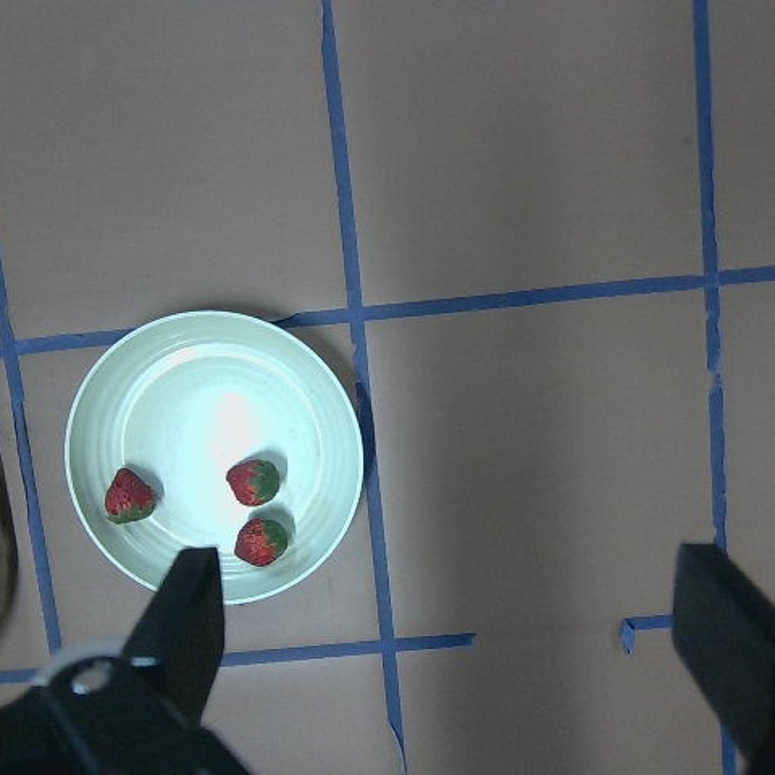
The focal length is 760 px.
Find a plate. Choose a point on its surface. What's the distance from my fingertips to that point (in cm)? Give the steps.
Where the fingertips would meet: pixel (446, 567), depth ~ 15.9 cm
Plate: pixel (205, 391), depth ~ 51.1 cm
Ahead = object depth - fingertip depth = 51.1 - 15.9 = 35.2 cm
Right of the fingertips ~ -13.8 cm
Down from the fingertips ~ -3.4 cm
Distance = sqrt(ahead**2 + right**2 + down**2) = sqrt(35.2**2 + (-13.8)**2 + (-3.4)**2) = 38.0 cm
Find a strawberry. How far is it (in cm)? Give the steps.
Pixel: (129, 501)
Edges: (119, 521), (141, 478)
Apparent span = sqrt((141 - 119)**2 + (521 - 478)**2) = 48 px
True span ~ 3.1 cm
Depth = focal length * true span / apparent span = 760 * 3.1 / 48 = 49.1 cm
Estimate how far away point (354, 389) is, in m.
0.516
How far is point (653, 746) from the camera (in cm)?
55.0
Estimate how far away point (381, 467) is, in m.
0.523
